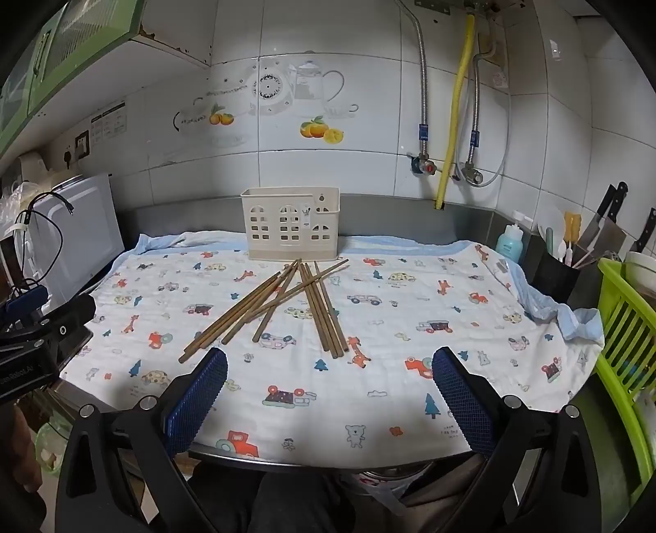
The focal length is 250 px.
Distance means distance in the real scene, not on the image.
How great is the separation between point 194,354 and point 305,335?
0.16 metres

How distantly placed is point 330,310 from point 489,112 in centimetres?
64.2

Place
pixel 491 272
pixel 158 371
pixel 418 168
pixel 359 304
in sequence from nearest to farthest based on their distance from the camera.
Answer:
pixel 158 371
pixel 359 304
pixel 491 272
pixel 418 168

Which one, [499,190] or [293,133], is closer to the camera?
[293,133]

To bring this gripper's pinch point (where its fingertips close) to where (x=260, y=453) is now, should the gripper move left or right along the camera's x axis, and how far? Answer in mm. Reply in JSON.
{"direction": "left", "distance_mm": 66}

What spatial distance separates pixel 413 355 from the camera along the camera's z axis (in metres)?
0.31

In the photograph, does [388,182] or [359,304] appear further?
[388,182]

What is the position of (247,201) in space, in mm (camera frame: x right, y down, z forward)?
(-155, -152, 461)

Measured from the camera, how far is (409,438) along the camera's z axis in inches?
8.29

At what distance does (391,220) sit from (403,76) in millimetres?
374

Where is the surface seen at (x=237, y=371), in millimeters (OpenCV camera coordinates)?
(-111, 114, 284)

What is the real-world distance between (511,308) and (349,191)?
0.45 meters

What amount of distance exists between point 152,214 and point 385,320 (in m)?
0.65

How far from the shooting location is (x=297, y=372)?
0.29 meters

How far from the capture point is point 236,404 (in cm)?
24.3

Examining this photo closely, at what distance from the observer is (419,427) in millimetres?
220

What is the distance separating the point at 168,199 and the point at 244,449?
65.0 cm

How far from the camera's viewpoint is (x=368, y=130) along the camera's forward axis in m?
0.51

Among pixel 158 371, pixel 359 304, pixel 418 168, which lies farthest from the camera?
pixel 418 168

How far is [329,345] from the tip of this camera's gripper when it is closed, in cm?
20.1

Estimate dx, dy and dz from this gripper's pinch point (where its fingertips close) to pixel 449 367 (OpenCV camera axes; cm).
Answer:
(5.0, 0.0, -3.7)

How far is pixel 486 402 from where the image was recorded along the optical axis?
0.06m

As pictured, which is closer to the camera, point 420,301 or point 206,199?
point 420,301

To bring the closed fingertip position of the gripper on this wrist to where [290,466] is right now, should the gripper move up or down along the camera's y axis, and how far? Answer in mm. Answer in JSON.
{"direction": "down", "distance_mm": 142}

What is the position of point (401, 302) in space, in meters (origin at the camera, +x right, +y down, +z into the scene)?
(0.124, 0.039, 0.410)

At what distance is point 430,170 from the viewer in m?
0.49

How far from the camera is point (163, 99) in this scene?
0.42 meters
